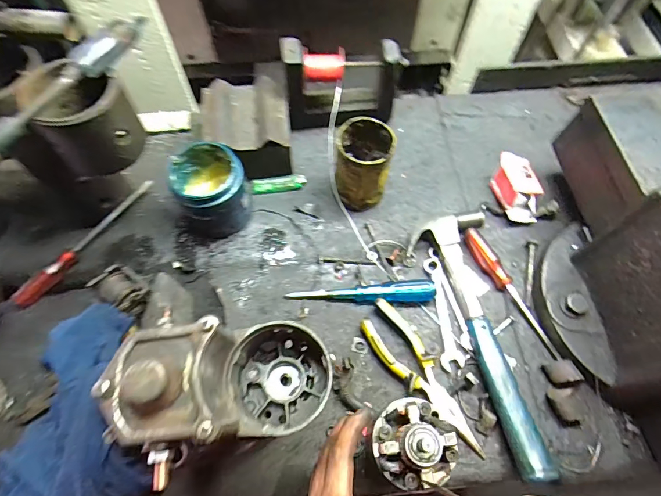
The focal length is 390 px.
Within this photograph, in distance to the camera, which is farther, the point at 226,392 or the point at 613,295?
the point at 613,295

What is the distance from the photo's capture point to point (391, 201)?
0.59m

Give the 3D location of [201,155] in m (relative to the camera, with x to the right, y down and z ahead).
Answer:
(-0.175, -0.125, 0.526)

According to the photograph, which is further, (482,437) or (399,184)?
(399,184)

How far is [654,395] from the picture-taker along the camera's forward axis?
0.42 meters

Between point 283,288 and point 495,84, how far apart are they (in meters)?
0.52

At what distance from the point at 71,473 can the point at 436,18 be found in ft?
3.85

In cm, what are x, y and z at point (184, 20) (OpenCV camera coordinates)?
(-36.9, -57.4, 98.1)

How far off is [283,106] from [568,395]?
526mm

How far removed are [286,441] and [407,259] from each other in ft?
0.92

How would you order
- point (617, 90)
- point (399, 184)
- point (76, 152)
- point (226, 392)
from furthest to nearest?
point (617, 90)
point (399, 184)
point (76, 152)
point (226, 392)

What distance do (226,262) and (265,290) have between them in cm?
7.1

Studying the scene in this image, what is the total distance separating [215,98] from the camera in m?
0.56

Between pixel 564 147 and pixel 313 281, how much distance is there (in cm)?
39.8

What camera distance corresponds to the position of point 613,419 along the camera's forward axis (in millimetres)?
455

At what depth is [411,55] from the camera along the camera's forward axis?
1081 millimetres

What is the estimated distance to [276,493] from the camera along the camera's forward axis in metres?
0.44

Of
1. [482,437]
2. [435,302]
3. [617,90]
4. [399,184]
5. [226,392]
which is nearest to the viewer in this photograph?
[226,392]

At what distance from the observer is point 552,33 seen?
93.1 cm

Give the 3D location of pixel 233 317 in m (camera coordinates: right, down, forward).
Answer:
(-0.128, 0.092, 0.513)

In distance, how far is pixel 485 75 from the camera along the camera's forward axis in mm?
680

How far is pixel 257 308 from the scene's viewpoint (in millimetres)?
518
